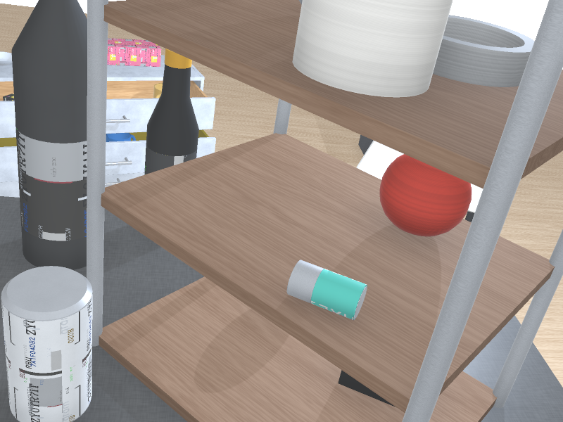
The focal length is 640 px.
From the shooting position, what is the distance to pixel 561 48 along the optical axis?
268 millimetres

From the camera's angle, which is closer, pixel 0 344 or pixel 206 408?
pixel 206 408

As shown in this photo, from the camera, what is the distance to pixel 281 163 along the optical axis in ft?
2.107

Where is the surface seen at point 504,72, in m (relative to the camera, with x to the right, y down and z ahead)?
(0.149, -0.092, 0.428)

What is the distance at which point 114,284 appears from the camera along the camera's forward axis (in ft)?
2.308

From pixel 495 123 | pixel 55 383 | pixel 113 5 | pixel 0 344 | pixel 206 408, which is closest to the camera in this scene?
pixel 495 123

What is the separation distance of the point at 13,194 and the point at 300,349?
1578 millimetres

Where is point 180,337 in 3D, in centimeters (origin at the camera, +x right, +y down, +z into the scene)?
(-9.9, 12.4, 63.0)

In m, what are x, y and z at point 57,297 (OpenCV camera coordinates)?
(-0.169, 0.065, 0.485)

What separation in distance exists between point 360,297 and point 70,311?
0.708 ft

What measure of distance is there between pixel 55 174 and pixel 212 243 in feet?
0.783

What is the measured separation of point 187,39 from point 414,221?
0.770 feet

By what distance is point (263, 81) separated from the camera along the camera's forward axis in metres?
0.385

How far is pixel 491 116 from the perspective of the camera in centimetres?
37.6

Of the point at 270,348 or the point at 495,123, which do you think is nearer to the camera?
the point at 495,123

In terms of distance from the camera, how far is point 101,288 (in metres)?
0.589

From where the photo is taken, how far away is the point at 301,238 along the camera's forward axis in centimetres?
52.5

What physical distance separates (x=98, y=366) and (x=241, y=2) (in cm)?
35.1

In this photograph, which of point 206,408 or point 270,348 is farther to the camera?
point 270,348

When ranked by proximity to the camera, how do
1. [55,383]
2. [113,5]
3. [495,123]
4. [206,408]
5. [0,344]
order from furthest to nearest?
[0,344]
[206,408]
[55,383]
[113,5]
[495,123]

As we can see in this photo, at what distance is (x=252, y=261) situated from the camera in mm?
485

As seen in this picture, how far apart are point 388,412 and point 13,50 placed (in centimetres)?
48.6

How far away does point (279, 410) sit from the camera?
1.863 ft
